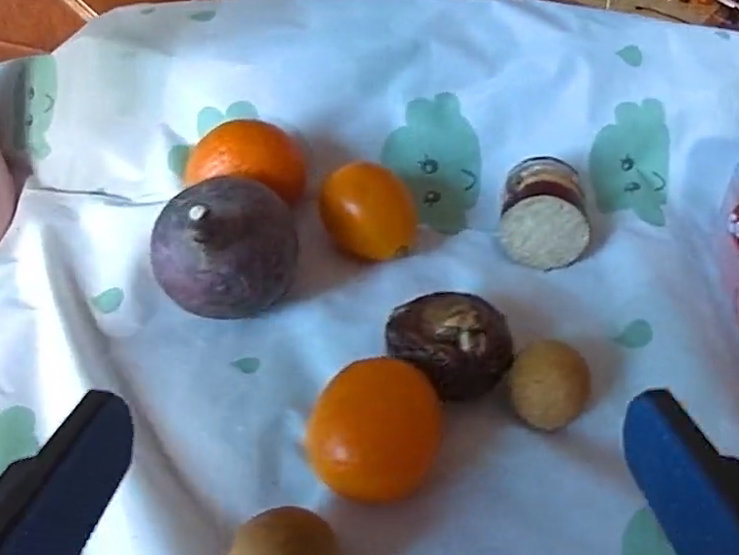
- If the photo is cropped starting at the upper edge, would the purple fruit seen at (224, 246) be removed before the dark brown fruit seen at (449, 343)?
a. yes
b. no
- a
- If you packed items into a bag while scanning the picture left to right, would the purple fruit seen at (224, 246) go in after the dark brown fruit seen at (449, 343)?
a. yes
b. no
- b
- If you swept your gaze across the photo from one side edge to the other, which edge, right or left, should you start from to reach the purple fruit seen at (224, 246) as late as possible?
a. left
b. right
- b
